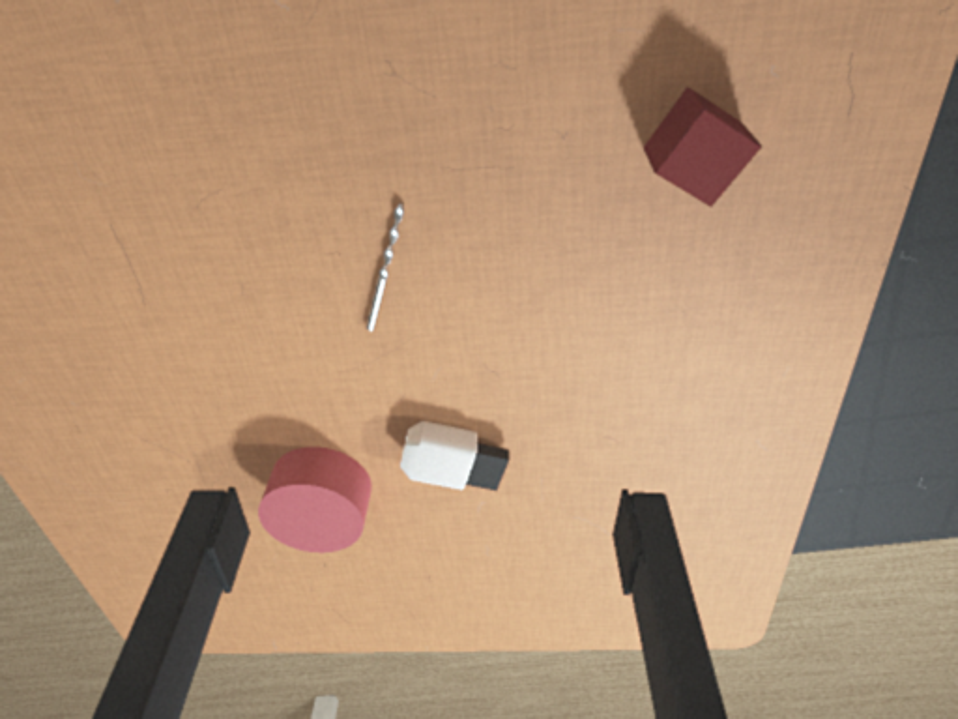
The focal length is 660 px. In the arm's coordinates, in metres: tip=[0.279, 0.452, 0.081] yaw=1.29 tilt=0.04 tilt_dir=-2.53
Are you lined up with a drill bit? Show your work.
Drill bit: pixel (384, 270)
Going straight down, the gripper lands at: (463, 226)
Gap right in the picture: about -0.030 m
Gap up in the picture: about -0.018 m
Picture right, in the arm's axes = (cos(yaw), sin(yaw)) = (cos(1.29), sin(1.29)) = (0.277, 0.961)
Picture up, in the arm's axes = (-sin(yaw), cos(yaw)) = (-0.961, 0.277)
Move = gap right * picture right + gap up * picture up = -0.030 * (0.277, 0.961) + (-0.018) * (-0.961, 0.277) = (0.009, -0.034) m
New position = tip + move = (0.279, 0.452) + (0.009, -0.034) = (0.288, 0.418) m
Length of the move = sqrt(0.009^2 + (-0.034)^2) = 0.035 m
Lined up (within 0.02 m)? 0.035 >= 0.02, so no
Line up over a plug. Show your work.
Plug: pixel (451, 457)
Going straight down, the gripper lands at: (463, 226)
Gap right in the picture: about -0.006 m
Gap up in the picture: about -0.106 m
Picture right, in the arm's axes = (cos(yaw), sin(yaw)) = (cos(1.29), sin(1.29)) = (0.277, 0.961)
Picture up, in the arm's axes = (-sin(yaw), cos(yaw)) = (-0.961, 0.277)
Move = gap right * picture right + gap up * picture up = -0.006 * (0.277, 0.961) + (-0.106) * (-0.961, 0.277) = (0.100, -0.035) m
New position = tip + move = (0.279, 0.452) + (0.100, -0.035) = (0.379, 0.417) m
Length of the move = sqrt(0.100^2 + (-0.035)^2) = 0.106 m
Lined up to begin with (within 0.02 m)? 0.106 >= 0.02, so no
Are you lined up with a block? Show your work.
Block: pixel (700, 146)
Going straight down, the gripper lands at: (463, 226)
Gap right in the picture: about 0.074 m
Gap up in the picture: about 0.039 m
Picture right, in the arm's axes = (cos(yaw), sin(yaw)) = (cos(1.29), sin(1.29)) = (0.277, 0.961)
Picture up, in the arm's axes = (-sin(yaw), cos(yaw)) = (-0.961, 0.277)
Move = gap right * picture right + gap up * picture up = 0.074 * (0.277, 0.961) + 0.039 * (-0.961, 0.277) = (-0.017, 0.082) m
New position = tip + move = (0.279, 0.452) + (-0.017, 0.082) = (0.262, 0.534) m
Length of the move = sqrt((-0.017)^2 + 0.082^2) = 0.084 m
Lined up (within 0.02 m)? 0.084 >= 0.02, so no
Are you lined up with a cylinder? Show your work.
Cylinder: pixel (315, 500)
Going straight down, the gripper lands at: (463, 226)
Gap right in the picture: about -0.069 m
Gap up in the picture: about -0.127 m
Picture right, in the arm's axes = (cos(yaw), sin(yaw)) = (cos(1.29), sin(1.29)) = (0.277, 0.961)
Picture up, in the arm's axes = (-sin(yaw), cos(yaw)) = (-0.961, 0.277)
Move = gap right * picture right + gap up * picture up = -0.069 * (0.277, 0.961) + (-0.127) * (-0.961, 0.277) = (0.103, -0.101) m
New position = tip + move = (0.279, 0.452) + (0.103, -0.101) = (0.382, 0.351) m
Length of the move = sqrt(0.103^2 + (-0.101)^2) = 0.144 m
Lined up (within 0.02 m)? 0.144 >= 0.02, so no
